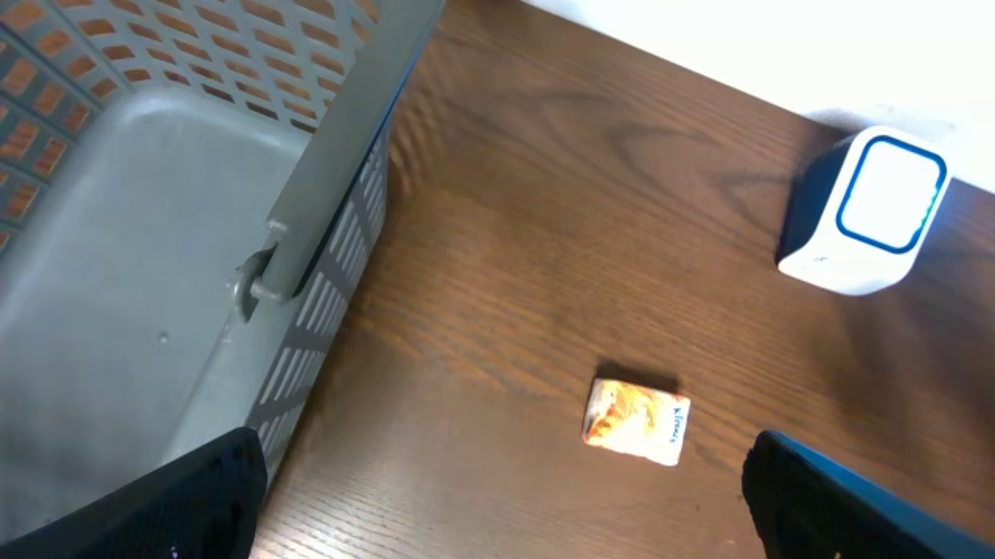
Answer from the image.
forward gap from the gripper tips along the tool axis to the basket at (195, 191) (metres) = 0.317
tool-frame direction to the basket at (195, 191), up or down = down
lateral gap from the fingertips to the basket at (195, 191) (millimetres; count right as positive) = -244
